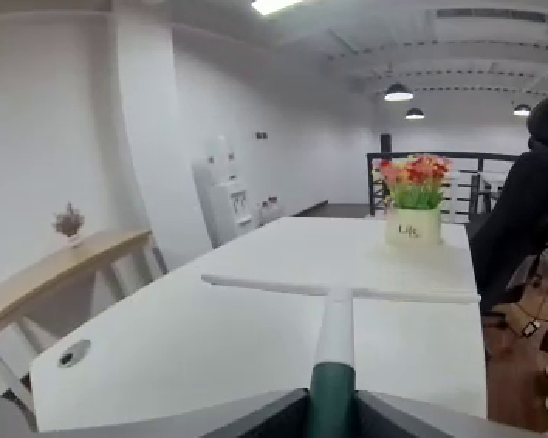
the point at (178, 248) distance from viewpoint	2.14 m
the point at (268, 164) / the point at (310, 270) distance	3.16 m
spatial distance the point at (189, 68) to the point at (398, 219)	2.77 m
closer to viewer the point at (189, 68) vs the point at (330, 115)	the point at (189, 68)
